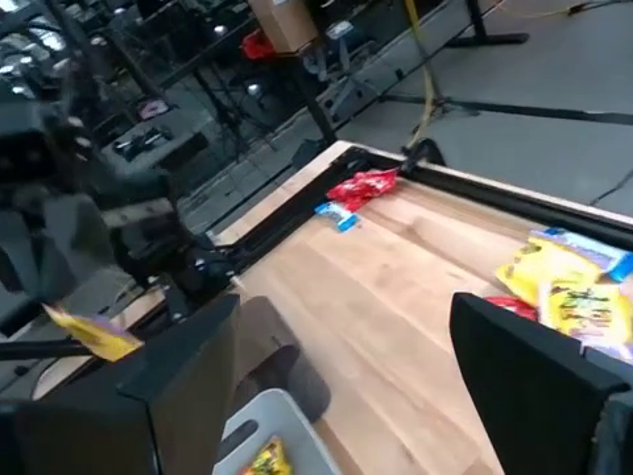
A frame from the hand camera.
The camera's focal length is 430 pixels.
1. Please say distance from gripper finger tip until the yellow candy packet at (x=586, y=309).
Approximately 35 centimeters.
